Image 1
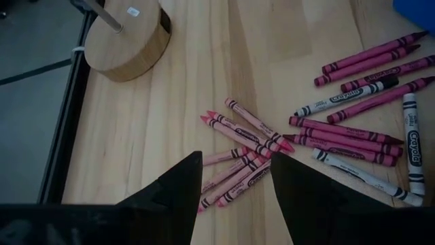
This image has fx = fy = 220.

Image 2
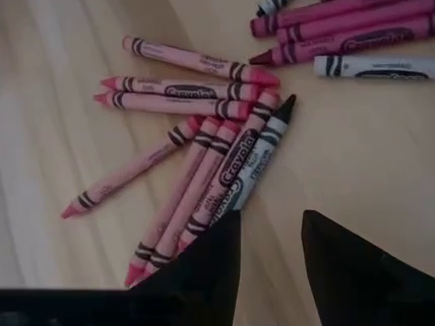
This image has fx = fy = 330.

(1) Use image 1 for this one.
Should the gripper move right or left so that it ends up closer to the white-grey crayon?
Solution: right
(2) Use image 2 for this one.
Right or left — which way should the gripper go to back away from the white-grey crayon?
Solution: left
